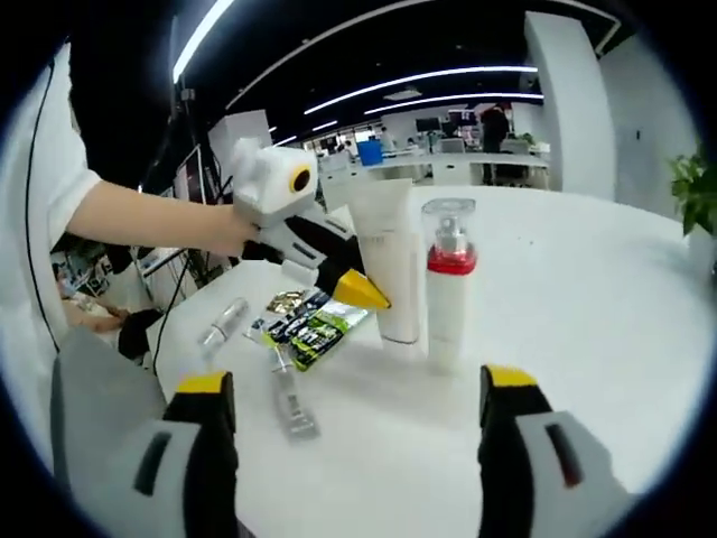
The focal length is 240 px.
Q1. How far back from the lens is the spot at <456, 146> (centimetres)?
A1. Maybe 305.9cm.

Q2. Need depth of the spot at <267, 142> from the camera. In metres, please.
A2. About 4.227m from the camera.

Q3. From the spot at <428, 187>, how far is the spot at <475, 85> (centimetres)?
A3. Best guess: 548.4cm.

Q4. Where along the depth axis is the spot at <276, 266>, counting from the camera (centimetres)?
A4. The spot at <276, 266> sits about 55.7cm away.

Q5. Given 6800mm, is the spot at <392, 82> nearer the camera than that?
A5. Yes.

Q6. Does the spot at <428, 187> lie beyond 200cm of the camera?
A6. No.

